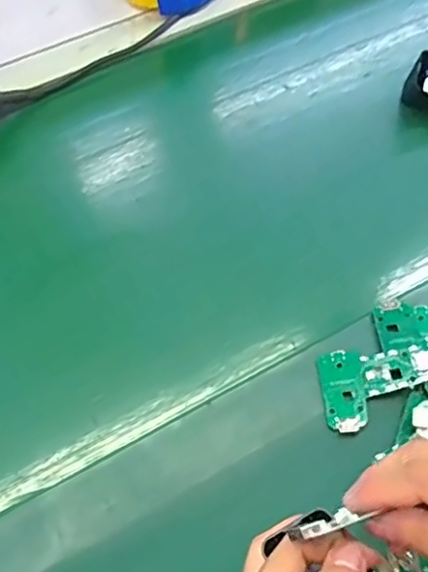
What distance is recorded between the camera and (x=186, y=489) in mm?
402

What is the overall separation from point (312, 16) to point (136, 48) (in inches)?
9.50

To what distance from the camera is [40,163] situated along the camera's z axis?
0.67 m

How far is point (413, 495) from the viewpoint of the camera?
0.840ft

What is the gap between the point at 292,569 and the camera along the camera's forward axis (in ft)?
0.89

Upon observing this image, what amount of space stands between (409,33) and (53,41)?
40.7 centimetres

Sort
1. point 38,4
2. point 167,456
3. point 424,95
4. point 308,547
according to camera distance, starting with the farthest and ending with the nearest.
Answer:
point 38,4 > point 424,95 > point 167,456 > point 308,547

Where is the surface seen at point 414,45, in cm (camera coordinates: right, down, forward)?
(22.8, -27.1, 68.8)

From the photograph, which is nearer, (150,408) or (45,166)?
(150,408)

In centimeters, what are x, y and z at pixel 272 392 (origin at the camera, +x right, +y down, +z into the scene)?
(4.5, 8.1, 43.6)

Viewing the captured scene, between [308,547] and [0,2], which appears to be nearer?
[308,547]

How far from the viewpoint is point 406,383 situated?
43.2 cm

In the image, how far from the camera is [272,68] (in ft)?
2.16

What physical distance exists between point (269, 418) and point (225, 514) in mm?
76

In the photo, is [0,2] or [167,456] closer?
[167,456]

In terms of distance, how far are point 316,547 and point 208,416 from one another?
0.16m

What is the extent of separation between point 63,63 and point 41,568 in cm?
51.0

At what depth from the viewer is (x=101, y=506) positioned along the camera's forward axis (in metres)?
0.39

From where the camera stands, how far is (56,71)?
25.17 inches

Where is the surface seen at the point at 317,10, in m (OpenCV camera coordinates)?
(0.129, -0.344, 0.762)

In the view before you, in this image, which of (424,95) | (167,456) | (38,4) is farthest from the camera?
(38,4)

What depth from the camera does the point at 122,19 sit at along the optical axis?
27.64 inches

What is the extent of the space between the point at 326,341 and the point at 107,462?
193 millimetres
